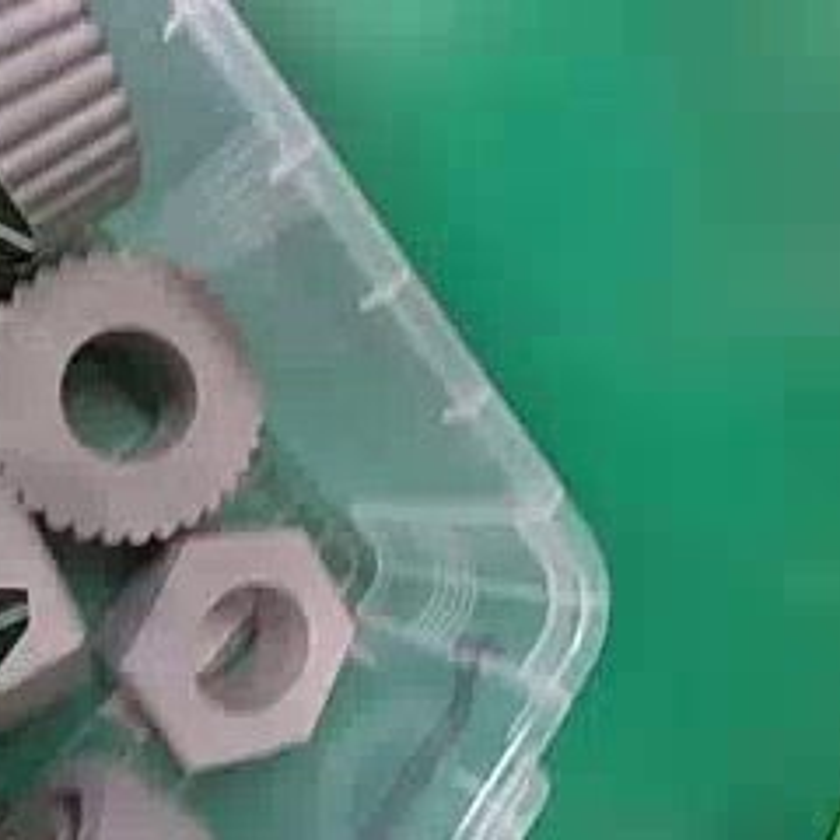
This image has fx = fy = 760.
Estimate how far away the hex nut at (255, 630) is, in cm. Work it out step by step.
Actual span: about 8.6 cm
Endpoints: (146, 709), (328, 579)
Span in the image = sqrt((328 - 146)^2 + (709 - 579)^2) = 224 px
Depth = focal length * actual span / span in the image = 760 * 8.6 / 224 = 29.2 cm
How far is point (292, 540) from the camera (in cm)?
30.8
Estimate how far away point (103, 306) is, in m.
0.27
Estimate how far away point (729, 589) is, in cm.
54.5
